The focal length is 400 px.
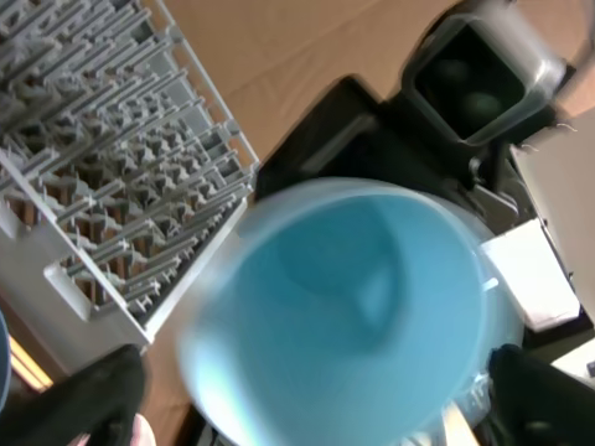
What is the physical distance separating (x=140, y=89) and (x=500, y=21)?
65.2cm

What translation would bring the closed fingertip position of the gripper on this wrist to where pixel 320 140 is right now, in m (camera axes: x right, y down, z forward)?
(0.006, -0.071, 0.086)

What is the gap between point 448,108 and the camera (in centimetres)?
16.9

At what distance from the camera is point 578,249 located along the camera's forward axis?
3363 millimetres

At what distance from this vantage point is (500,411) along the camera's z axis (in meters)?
0.089

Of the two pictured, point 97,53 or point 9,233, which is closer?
point 9,233

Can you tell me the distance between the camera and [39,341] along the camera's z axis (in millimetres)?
384

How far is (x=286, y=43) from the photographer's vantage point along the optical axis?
2.857 ft

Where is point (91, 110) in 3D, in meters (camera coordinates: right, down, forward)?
(-0.285, -0.156, 0.574)

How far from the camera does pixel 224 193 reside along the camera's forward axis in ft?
2.553

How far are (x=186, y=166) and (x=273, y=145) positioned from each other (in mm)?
303

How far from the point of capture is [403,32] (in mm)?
827

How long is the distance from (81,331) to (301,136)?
320mm

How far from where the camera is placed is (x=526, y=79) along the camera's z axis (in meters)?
0.144

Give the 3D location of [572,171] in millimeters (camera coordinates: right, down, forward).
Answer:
(2244, -422, 3138)

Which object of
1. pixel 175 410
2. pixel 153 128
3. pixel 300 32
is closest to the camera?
pixel 175 410

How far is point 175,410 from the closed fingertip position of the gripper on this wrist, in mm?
478

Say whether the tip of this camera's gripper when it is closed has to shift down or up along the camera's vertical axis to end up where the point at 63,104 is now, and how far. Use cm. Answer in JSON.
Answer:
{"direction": "up", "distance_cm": 18.5}

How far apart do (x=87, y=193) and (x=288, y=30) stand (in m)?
0.569

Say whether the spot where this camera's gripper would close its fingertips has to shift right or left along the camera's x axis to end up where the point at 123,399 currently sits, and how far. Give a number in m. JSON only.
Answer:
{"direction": "left", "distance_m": 0.042}

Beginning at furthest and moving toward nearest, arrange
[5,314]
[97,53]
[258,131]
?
[258,131]
[97,53]
[5,314]

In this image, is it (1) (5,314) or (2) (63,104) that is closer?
(1) (5,314)

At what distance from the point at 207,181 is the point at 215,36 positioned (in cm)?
35.3

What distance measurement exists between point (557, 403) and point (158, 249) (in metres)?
0.552

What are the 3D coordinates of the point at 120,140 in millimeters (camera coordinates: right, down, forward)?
(-254, -119, 596)

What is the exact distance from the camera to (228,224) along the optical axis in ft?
2.435

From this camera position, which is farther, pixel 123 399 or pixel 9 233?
pixel 9 233
